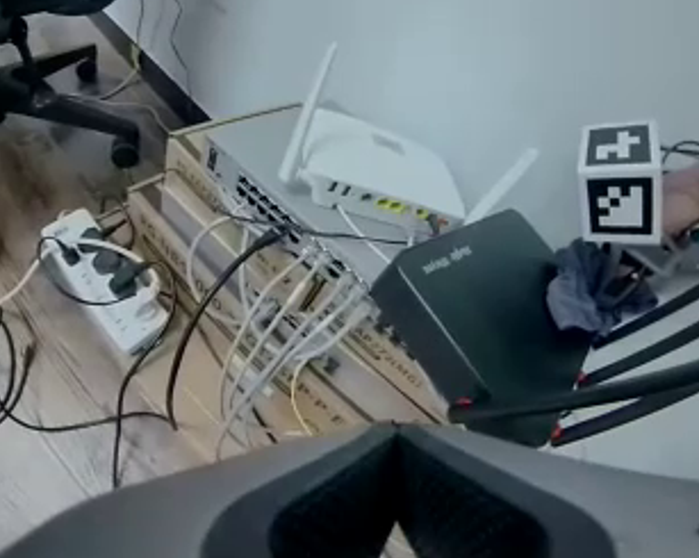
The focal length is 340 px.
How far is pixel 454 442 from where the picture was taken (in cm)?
9.1

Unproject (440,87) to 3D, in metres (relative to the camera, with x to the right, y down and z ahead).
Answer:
(0.119, -0.260, 0.411)

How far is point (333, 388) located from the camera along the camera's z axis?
395mm

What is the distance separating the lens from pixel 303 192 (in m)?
0.315

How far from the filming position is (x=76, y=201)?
60.7 centimetres

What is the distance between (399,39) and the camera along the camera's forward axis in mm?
406

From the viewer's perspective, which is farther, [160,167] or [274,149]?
[160,167]

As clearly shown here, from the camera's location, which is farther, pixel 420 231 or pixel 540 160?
pixel 540 160

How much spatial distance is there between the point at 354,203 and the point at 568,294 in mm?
236

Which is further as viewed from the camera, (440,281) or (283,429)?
(283,429)

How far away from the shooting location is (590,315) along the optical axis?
302mm

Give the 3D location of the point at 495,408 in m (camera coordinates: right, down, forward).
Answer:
(0.088, 0.081, 0.193)

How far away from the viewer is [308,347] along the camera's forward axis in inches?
12.18

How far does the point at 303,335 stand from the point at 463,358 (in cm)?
13.9

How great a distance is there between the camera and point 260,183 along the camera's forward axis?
305 millimetres

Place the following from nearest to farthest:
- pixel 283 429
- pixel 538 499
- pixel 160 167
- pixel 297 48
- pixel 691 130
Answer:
1. pixel 538 499
2. pixel 691 130
3. pixel 283 429
4. pixel 297 48
5. pixel 160 167

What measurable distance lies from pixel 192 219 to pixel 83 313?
12.20 inches

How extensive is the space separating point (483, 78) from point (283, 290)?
0.357 metres

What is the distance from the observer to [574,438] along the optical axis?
0.214 meters

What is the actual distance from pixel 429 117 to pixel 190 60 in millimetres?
601

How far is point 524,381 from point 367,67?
46.7 cm

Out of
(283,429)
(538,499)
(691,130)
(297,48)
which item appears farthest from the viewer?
(297,48)

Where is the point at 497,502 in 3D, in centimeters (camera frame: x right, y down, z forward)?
(3.1, 5.0, 6.4)
